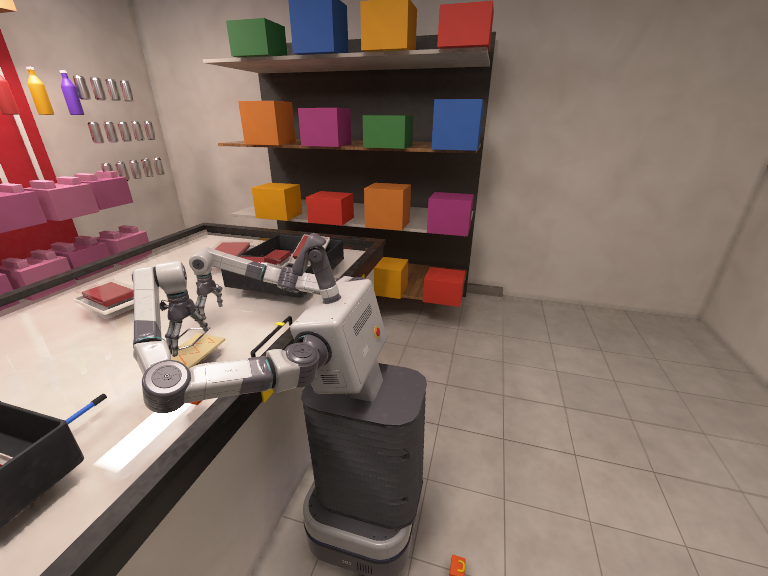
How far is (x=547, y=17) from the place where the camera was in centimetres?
289.2

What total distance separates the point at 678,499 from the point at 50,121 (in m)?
5.395

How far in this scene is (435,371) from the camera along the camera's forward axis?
2773 mm

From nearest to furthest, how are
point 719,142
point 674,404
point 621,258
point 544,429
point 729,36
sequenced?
1. point 544,429
2. point 674,404
3. point 729,36
4. point 719,142
5. point 621,258

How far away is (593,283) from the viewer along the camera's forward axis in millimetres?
3644

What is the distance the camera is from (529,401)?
2483 mm

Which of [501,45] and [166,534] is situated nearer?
[166,534]

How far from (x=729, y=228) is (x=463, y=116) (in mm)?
2652

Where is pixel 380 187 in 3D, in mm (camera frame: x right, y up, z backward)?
(-28, 805, -2874)

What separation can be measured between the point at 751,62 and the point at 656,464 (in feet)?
9.849

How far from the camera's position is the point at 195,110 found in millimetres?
4088

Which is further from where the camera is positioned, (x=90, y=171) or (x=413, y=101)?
(x=90, y=171)

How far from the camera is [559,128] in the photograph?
3179 millimetres

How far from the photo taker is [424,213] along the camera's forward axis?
3424mm

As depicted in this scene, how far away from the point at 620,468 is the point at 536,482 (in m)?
0.512

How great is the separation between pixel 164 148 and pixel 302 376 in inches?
180.51

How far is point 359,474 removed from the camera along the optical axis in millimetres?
1384

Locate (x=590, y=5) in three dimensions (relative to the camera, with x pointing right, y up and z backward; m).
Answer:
(1.607, 2.198, -2.790)

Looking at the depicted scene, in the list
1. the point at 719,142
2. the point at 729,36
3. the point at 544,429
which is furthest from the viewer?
the point at 719,142

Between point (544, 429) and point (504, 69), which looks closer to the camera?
point (544, 429)

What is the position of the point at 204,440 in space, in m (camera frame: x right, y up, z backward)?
(-0.520, -0.442, -1.038)

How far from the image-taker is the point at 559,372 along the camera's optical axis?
2767 millimetres

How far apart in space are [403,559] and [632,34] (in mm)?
3844
